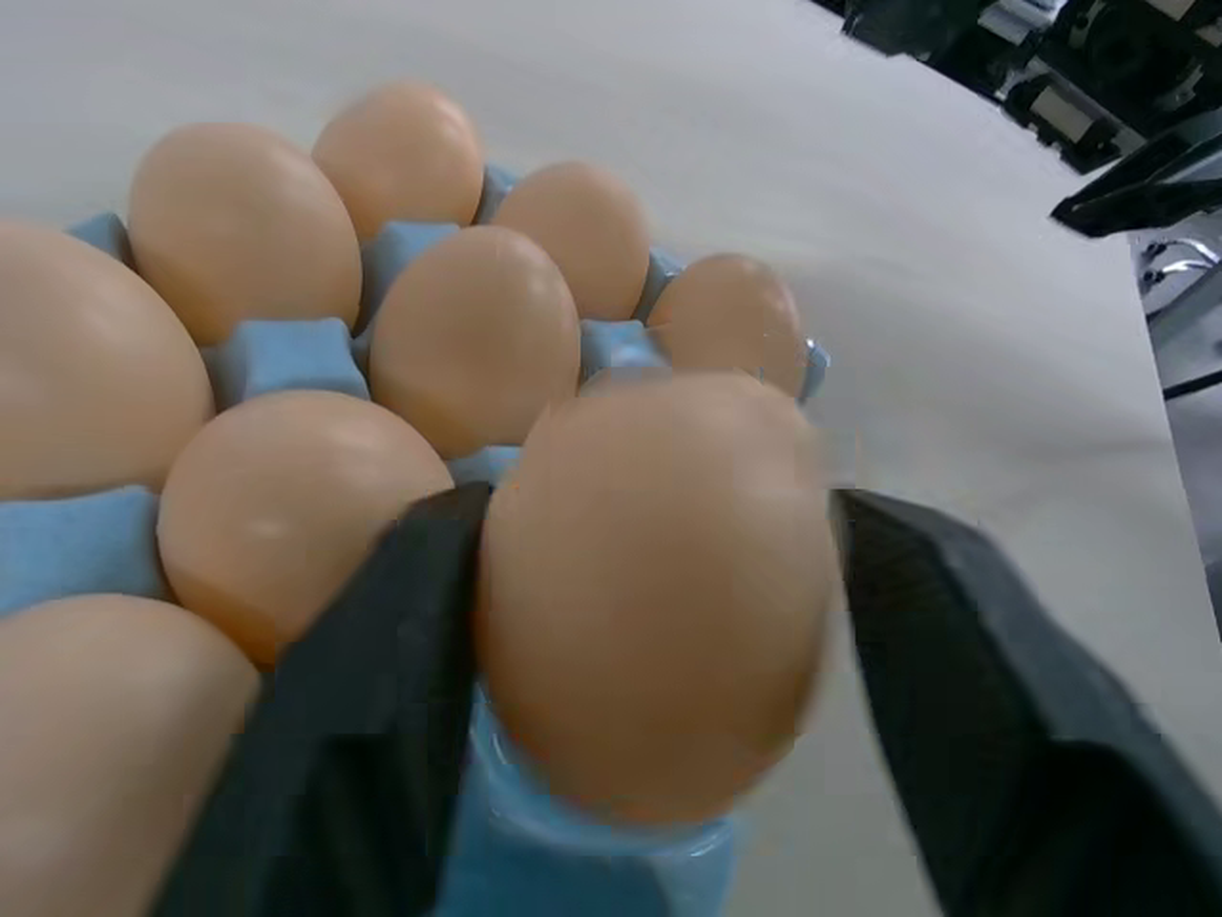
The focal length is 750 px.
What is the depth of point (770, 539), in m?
0.08
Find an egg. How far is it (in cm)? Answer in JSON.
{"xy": [655, 583], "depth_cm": 7.3}
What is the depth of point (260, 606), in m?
0.10
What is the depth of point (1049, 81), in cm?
22.6
